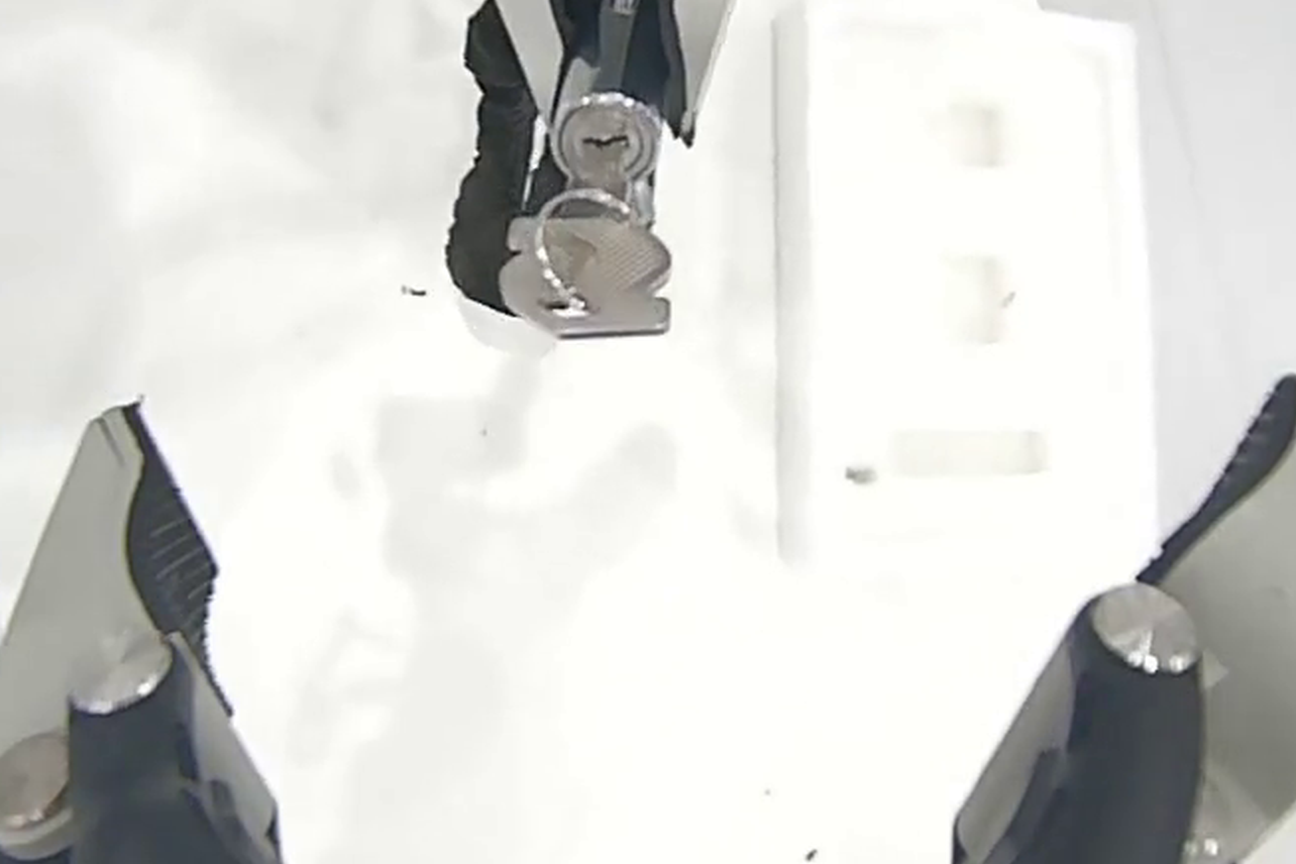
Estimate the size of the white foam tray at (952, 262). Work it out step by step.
True size ≈ 29.6 cm
Edge pixels: (964, 8), (964, 559)
Size in the image = 559 − 8 = 551 px
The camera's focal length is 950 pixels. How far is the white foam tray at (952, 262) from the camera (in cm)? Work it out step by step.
Depth = focal length × true size ÷ size in the image = 950 × 29.6 ÷ 551 = 51.0 cm
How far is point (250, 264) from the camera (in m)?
0.457
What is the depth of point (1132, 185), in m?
0.532
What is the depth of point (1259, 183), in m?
1.324
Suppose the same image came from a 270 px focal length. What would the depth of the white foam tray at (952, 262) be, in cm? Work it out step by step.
Depth = focal length × true size ÷ size in the image = 270 × 29.6 ÷ 551 = 14.5 cm
